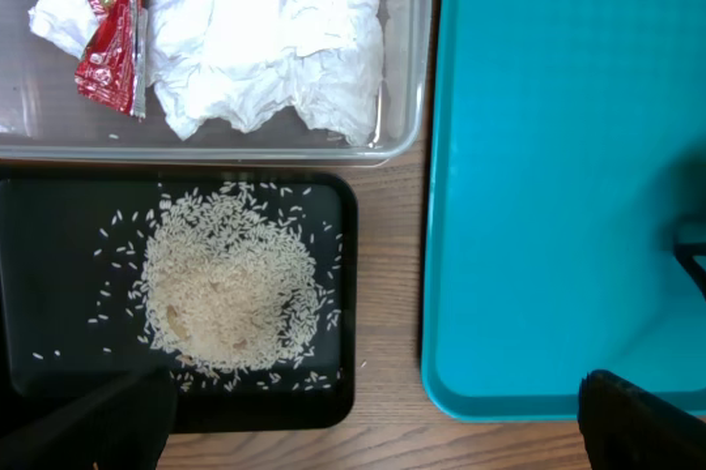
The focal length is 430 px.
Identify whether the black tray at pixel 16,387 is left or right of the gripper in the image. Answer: left
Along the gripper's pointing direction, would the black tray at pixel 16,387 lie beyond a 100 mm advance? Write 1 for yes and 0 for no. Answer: 1
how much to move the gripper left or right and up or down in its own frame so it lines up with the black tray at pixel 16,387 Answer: left by 276 mm; down by 172 mm
